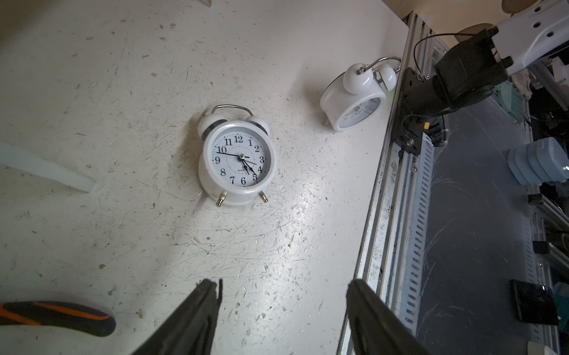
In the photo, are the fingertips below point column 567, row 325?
No.

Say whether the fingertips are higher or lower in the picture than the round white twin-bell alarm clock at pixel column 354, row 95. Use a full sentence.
The fingertips are lower in the picture.

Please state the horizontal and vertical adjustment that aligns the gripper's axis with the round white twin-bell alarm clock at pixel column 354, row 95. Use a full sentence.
The alignment correction needed for the round white twin-bell alarm clock at pixel column 354, row 95 in the gripper's frame is 9.2 cm right and 6.1 cm up.

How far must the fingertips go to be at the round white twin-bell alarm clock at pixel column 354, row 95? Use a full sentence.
The Euclidean distance from the gripper fingertips to the round white twin-bell alarm clock at pixel column 354, row 95 is 23.8 cm.

